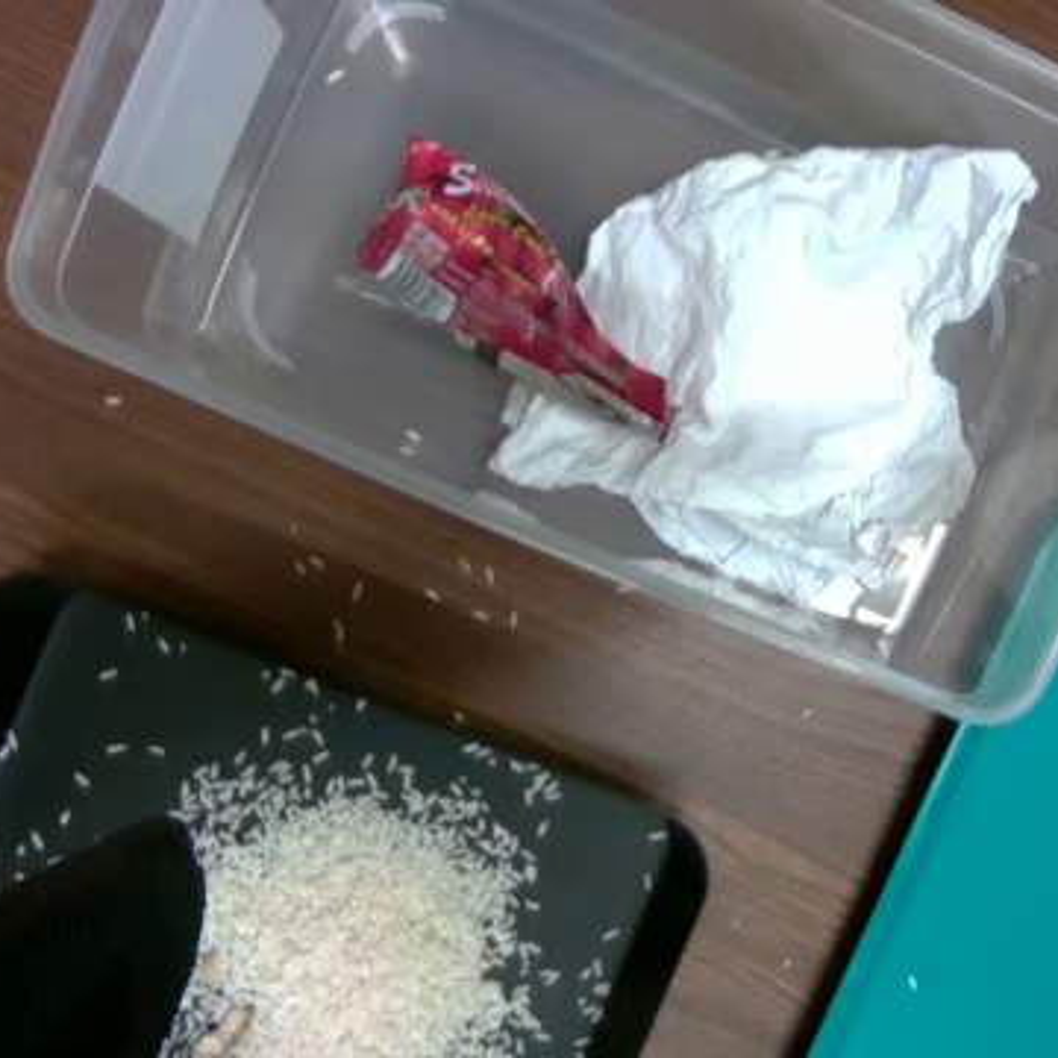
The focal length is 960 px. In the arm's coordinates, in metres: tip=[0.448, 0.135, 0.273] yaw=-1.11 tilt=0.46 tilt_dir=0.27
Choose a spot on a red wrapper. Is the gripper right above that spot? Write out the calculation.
Red wrapper: at (459, 260)
Going straight down, the gripper lands at: (594, 613)
Offset right in the picture ≈ -0.050 m
Offset up in the picture ≈ 0.130 m
Picture right, in the arm's axes = (cos(yaw), sin(yaw)) = (cos(-1.11), sin(-1.11)) = (0.445, -0.896)
Picture up, in the arm's axes = (-sin(yaw), cos(yaw)) = (0.896, 0.445)
Move = offset right × picture right + offset up × picture up = -0.050 × (0.445, -0.896) + 0.130 × (0.896, 0.445) = (0.094, 0.103) m
Target = tip + move = (0.448, 0.135) + (0.094, 0.103) = (0.542, 0.238) m
Length of the move = √(0.094² + 0.103²) = 0.139 m
Lined up (within 0.02 m)? 0.139 ≥ 0.02, so no
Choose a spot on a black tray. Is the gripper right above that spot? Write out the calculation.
Black tray: at (48, 633)
Going straight down, the gripper lands at: (594, 613)
Offset right in the picture ≈ -0.203 m
Offset up in the picture ≈ -0.007 m
Picture right, in the arm's axes = (cos(yaw), sin(yaw)) = (cos(-1.11), sin(-1.11)) = (0.445, -0.896)
Picture up, in the arm's axes = (-sin(yaw), cos(yaw)) = (0.896, 0.445)
Move = offset right × picture right + offset up × picture up = -0.203 × (0.445, -0.896) + (-0.007) × (0.896, 0.445) = (-0.097, 0.179) m
Target = tip + move = (0.448, 0.135) + (-0.097, 0.179) = (0.351, 0.314) m
Length of the move = √((-0.097)² + 0.179²) = 0.204 m
Lined up (within 0.02 m)? 0.204 ≥ 0.02, so no
